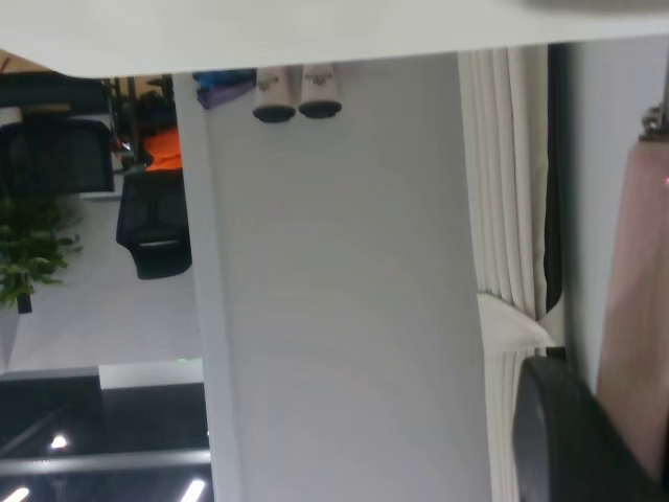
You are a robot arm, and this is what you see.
1. From the camera's point of view, is the spot at 120,222 or the spot at 148,472 farther away?
Probably the spot at 148,472.
2. Is the spot at 38,289 less than 5m from the camera?
yes
3. I want the one farther from the camera, the spot at 4,431 or the spot at 415,150.
The spot at 4,431, I'd say.
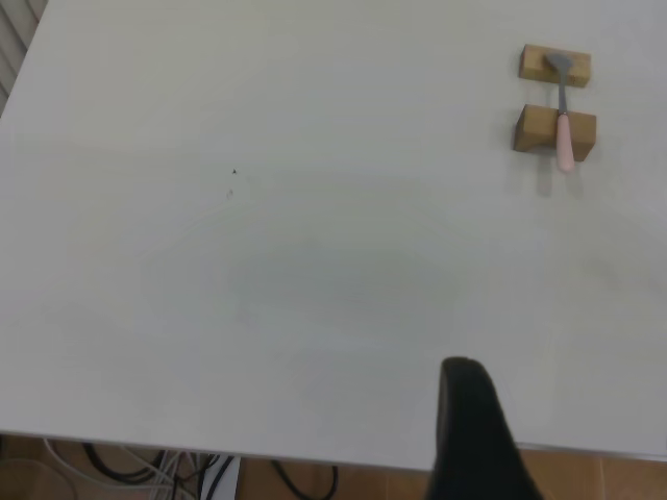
4. From the camera's point of view, is the spot at 153,107 or the spot at 14,399 farther away?
Probably the spot at 153,107.
5. Is the spoon at 565,141 less than 0.3m from the camera?
no
6. I want the one farther from the camera, the spot at 77,466 or the spot at 186,96.
The spot at 77,466, I'd say.
